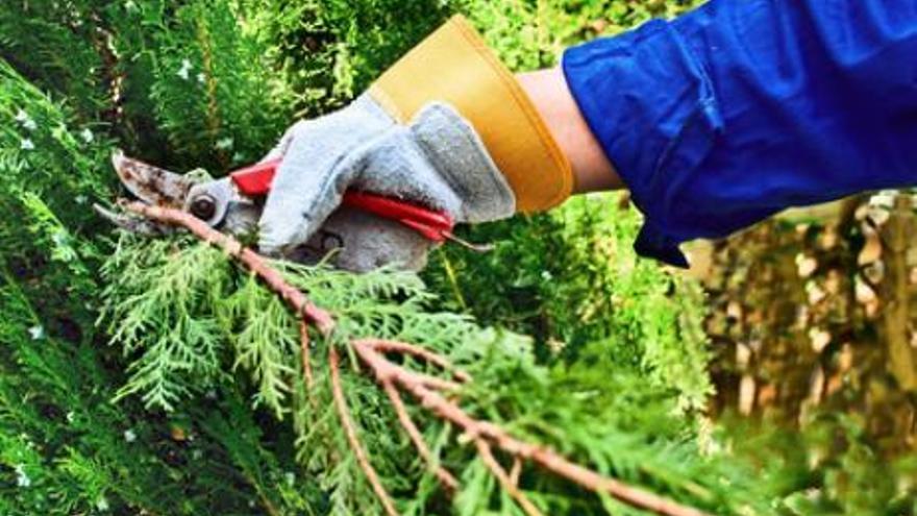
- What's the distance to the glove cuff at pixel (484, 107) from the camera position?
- ~39.2 inches
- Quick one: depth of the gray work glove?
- ~38.3 inches
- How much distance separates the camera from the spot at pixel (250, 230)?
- ~38.6 inches
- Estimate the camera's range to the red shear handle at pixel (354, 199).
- ~38.8 inches
